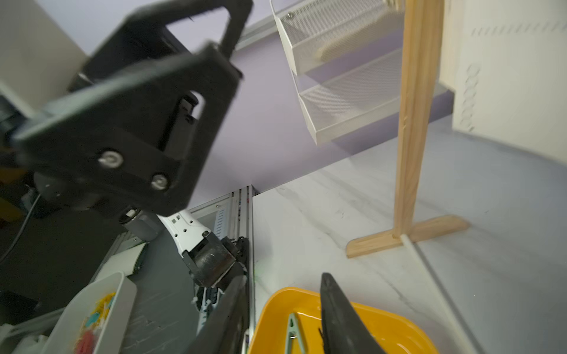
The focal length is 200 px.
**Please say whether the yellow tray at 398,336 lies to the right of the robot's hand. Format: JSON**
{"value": true}

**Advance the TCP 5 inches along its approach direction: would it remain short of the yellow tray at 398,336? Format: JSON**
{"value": false}

